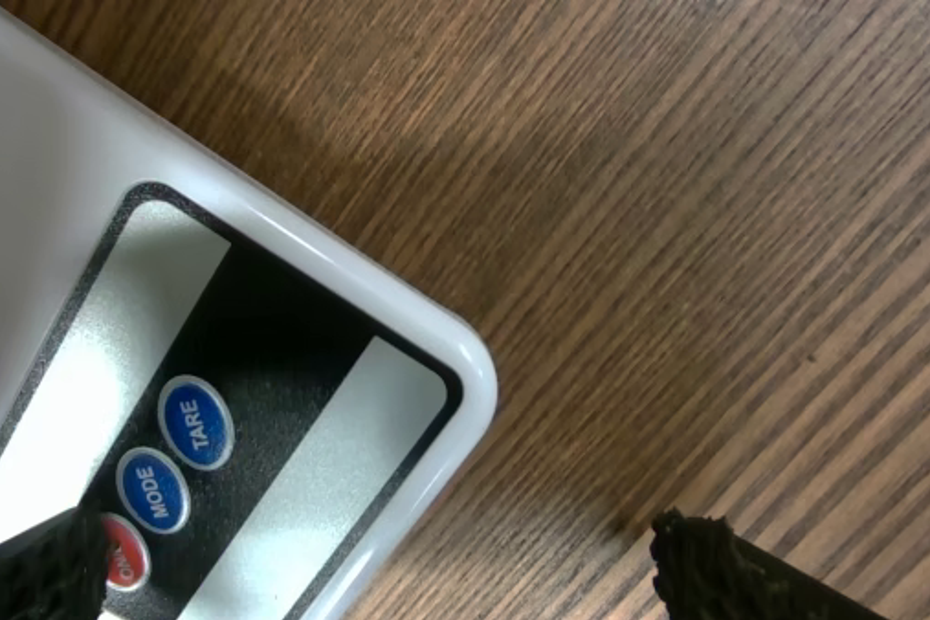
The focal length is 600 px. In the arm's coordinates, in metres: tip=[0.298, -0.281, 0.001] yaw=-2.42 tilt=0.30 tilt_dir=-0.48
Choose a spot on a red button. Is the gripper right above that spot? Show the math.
Red button: pixel (131, 553)
Spot straight below the gripper: (390, 542)
Error right in the image ≈ -0.042 m
Error up in the image ≈ -0.002 m
Image right, in the arm's axes = (cos(yaw), sin(yaw)) = (cos(-2.42), sin(-2.42)) = (-0.751, -0.661)
Image up, in the arm's axes = (-sin(yaw), cos(yaw)) = (0.661, -0.751)
Move = error right × image right + error up × image up = -0.042 × (-0.751, -0.661) + (-0.002) × (0.661, -0.751) = (0.030, 0.029) m
Goal = tip + move = (0.298, -0.281) + (0.030, 0.029) = (0.328, -0.252) m
Length of the move = √(0.030² + 0.029²) = 0.042 m
Lined up (within 0.02 m)? 0.042 ≥ 0.02, so no
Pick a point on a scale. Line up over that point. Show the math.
Scale: pixel (131, 349)
Spot straight below the gripper: (390, 542)
Error right in the image ≈ -0.037 m
Error up in the image ≈ 0.032 m
Image right, in the arm's axes = (cos(yaw), sin(yaw)) = (cos(-2.42), sin(-2.42)) = (-0.751, -0.661)
Image up, in the arm's axes = (-sin(yaw), cos(yaw)) = (0.661, -0.751)
Move = error right × image right + error up × image up = -0.037 × (-0.751, -0.661) + 0.032 × (0.661, -0.751) = (0.049, 0.000) m
Goal = tip + move = (0.298, -0.281) + (0.049, 0.000) = (0.347, -0.281) m
Length of the move = √(0.049² + 0.000²) = 0.049 m
Already lined up (within 0.02 m)? 0.049 ≥ 0.02, so no
